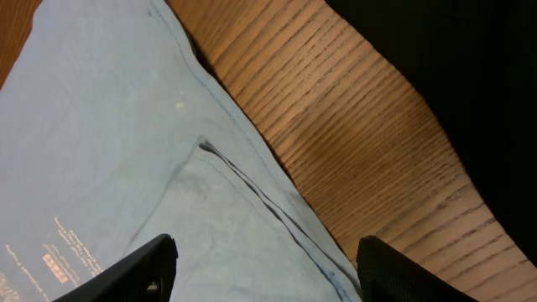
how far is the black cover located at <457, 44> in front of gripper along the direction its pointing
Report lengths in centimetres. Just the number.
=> 7.8
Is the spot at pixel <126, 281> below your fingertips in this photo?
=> yes
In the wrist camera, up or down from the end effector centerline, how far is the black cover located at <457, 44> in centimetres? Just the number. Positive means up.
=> +6.3
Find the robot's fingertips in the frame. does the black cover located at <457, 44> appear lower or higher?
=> higher
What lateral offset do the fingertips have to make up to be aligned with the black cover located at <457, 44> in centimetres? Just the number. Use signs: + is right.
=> +9.8
